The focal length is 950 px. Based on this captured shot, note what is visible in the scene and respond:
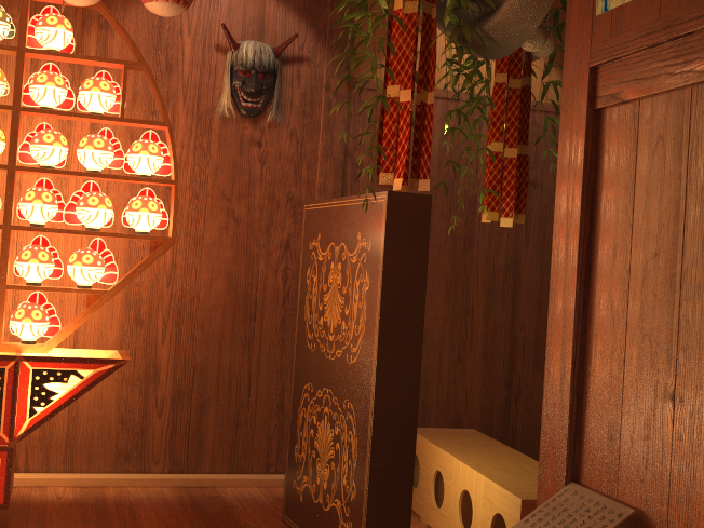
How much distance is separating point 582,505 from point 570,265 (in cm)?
54

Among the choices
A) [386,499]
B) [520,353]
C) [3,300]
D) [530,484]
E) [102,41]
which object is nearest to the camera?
[386,499]

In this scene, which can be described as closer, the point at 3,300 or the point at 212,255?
the point at 3,300

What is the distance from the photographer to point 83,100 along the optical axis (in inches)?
142

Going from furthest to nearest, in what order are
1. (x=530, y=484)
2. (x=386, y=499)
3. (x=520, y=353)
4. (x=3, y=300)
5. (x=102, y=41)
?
(x=520, y=353), (x=102, y=41), (x=3, y=300), (x=530, y=484), (x=386, y=499)

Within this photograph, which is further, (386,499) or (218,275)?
(218,275)

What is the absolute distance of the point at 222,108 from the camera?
435 cm

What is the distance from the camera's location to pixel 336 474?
3.10 metres

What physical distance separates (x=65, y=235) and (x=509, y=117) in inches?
77.8

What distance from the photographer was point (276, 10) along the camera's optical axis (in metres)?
4.44

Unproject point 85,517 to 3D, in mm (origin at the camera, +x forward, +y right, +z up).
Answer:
(3649, -1009, -961)

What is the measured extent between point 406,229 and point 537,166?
214cm

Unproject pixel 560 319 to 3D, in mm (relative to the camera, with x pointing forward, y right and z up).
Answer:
(2233, 488, -128)

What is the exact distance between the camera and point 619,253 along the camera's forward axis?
2.06m

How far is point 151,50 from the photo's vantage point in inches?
168

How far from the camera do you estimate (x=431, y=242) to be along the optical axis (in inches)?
184

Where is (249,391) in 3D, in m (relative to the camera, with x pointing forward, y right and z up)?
(4.42, -0.47, -0.59)

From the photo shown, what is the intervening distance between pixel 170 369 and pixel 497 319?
5.35 ft

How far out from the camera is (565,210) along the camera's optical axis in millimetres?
2244

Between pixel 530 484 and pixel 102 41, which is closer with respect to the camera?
pixel 530 484

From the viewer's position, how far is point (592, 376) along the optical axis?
214 centimetres

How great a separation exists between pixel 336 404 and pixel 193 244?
4.84ft

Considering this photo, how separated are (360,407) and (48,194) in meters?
1.49
